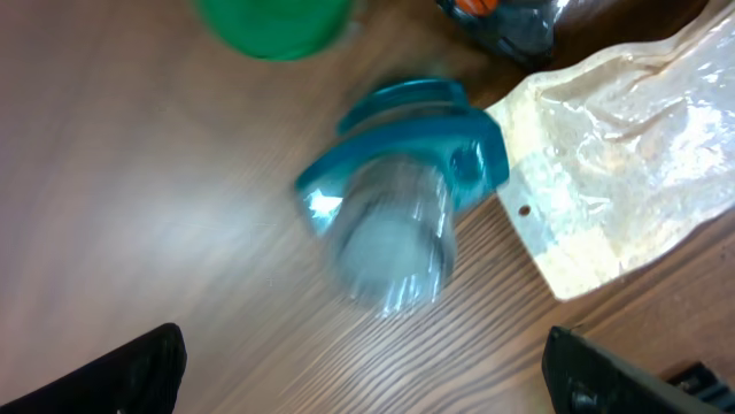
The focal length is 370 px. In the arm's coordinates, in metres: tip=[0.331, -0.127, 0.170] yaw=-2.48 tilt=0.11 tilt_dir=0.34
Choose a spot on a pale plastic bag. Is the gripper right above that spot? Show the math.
Pale plastic bag: pixel (616, 122)
Where the gripper would land: (391, 158)
Offset right in the picture ≈ 0.123 m
Offset up in the picture ≈ 0.034 m
Picture right, in the arm's axes = (cos(yaw), sin(yaw)) = (cos(-2.48), sin(-2.48)) = (-0.789, -0.614)
Picture up, in the arm's axes = (-sin(yaw), cos(yaw)) = (0.614, -0.789)
Move = offset right · picture right + offset up · picture up = 0.123 · (-0.789, -0.614) + 0.034 · (0.614, -0.789) = (-0.076, -0.102) m
Goal = tip + move = (0.331, -0.127) + (-0.076, -0.102) = (0.255, -0.229) m
Length of the move = √((-0.076)² + (-0.102)²) = 0.127 m
Lined up (within 0.02 m)? 0.127 ≥ 0.02, so no
